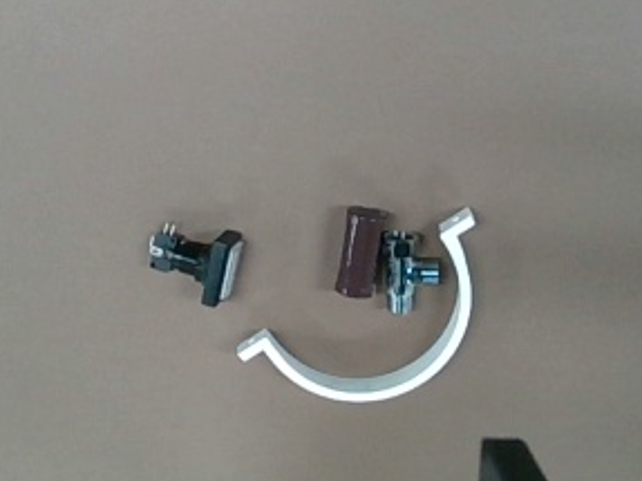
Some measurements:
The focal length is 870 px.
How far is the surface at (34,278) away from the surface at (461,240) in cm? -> 32.3 cm
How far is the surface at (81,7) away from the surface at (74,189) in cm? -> 13.3 cm
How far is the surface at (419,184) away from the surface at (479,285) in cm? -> 8.8 cm
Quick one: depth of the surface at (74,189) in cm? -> 63.5 cm
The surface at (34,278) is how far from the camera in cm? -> 65.7 cm
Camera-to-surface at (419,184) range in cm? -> 62.7 cm
